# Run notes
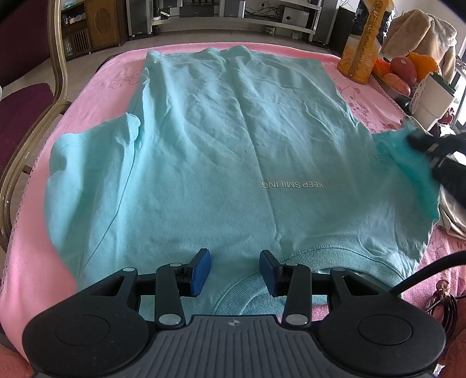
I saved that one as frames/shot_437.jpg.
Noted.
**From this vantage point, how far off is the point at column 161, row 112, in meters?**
0.245 m

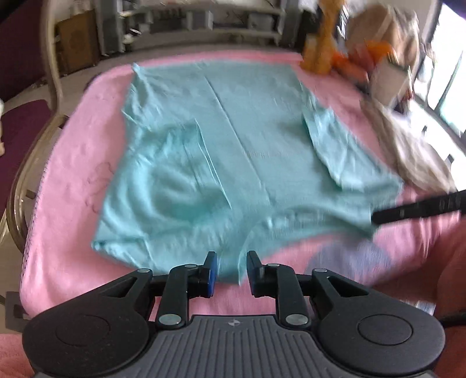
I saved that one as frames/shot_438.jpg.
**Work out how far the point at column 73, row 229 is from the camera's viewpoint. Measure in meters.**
0.179 m

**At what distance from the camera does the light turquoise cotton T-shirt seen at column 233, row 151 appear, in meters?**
0.258 m

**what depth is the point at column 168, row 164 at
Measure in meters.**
0.236 m

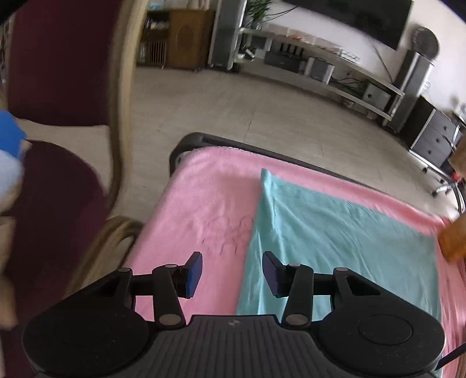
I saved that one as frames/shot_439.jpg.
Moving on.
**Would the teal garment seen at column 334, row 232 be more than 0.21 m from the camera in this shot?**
yep

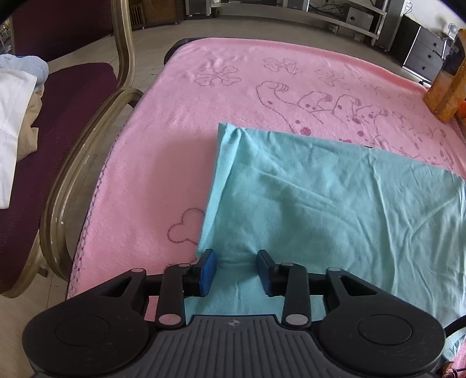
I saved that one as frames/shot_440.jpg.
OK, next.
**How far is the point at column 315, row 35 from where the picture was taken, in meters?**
1.387 m

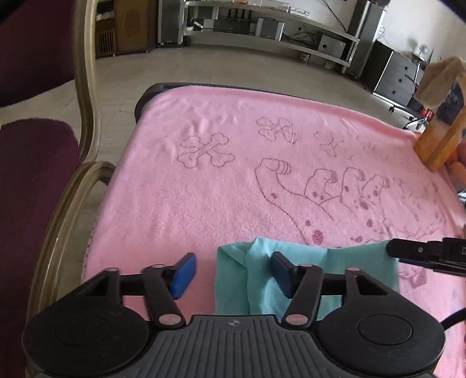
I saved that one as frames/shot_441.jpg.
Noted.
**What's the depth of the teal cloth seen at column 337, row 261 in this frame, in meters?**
0.166 m

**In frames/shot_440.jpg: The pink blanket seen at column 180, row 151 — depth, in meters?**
0.211 m

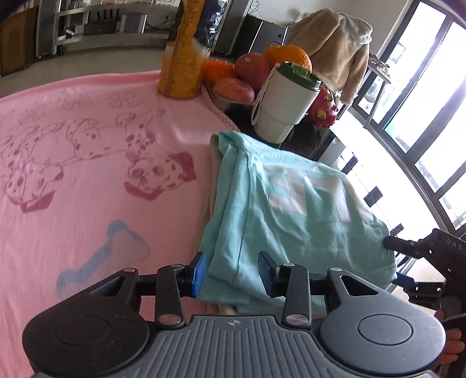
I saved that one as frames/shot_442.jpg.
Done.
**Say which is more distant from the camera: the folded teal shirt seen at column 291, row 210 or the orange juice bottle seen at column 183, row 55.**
the orange juice bottle

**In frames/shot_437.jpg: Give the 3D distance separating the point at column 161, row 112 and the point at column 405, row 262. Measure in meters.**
0.329 m

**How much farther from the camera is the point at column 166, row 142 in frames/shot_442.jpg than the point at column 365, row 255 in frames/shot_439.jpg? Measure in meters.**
0.041 m

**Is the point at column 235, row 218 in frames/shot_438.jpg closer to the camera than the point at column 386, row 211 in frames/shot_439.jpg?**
yep

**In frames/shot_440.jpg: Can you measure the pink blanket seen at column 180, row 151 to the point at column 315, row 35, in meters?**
2.036 m

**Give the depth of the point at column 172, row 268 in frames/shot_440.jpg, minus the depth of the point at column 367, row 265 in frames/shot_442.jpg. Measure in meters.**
-0.100 m

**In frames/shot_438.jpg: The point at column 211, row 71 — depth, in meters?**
0.413 m

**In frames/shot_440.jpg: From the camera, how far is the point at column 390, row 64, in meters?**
1.312 m

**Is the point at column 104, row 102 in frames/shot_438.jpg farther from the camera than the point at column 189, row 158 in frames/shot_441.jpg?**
yep

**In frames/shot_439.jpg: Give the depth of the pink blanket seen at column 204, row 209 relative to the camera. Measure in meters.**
0.269 m

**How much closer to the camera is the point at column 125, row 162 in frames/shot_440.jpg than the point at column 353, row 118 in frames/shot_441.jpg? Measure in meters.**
0.159 m

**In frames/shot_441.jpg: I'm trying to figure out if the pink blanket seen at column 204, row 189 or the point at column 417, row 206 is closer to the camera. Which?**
the pink blanket seen at column 204, row 189

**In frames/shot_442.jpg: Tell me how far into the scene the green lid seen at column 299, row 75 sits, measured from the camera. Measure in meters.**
0.296 m

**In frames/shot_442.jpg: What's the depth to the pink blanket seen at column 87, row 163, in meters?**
0.236 m

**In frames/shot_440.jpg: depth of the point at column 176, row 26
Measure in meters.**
1.403 m

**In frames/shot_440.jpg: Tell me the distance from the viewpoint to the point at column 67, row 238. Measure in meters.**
0.181 m

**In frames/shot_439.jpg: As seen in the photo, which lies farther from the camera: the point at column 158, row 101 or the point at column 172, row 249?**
the point at column 158, row 101

